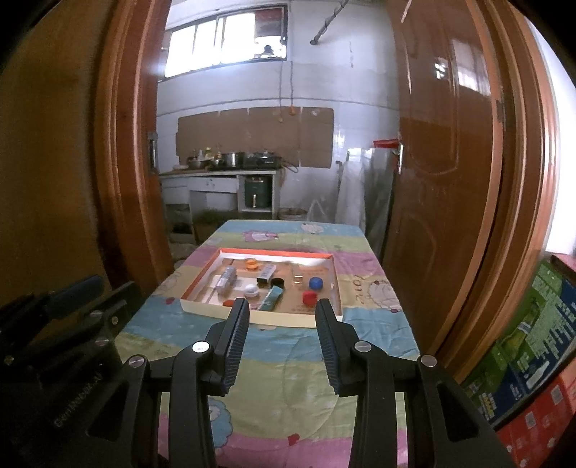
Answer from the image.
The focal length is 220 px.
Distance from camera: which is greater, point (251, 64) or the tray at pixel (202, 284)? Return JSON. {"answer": "point (251, 64)"}
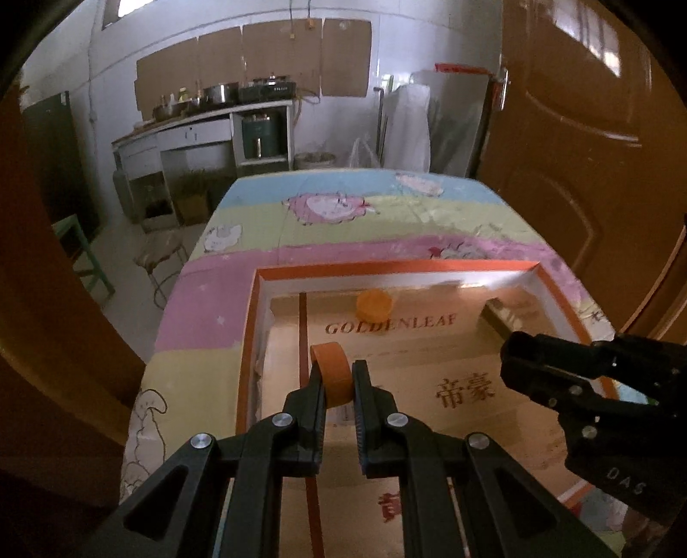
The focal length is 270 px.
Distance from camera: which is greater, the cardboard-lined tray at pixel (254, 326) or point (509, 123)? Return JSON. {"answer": "point (509, 123)"}
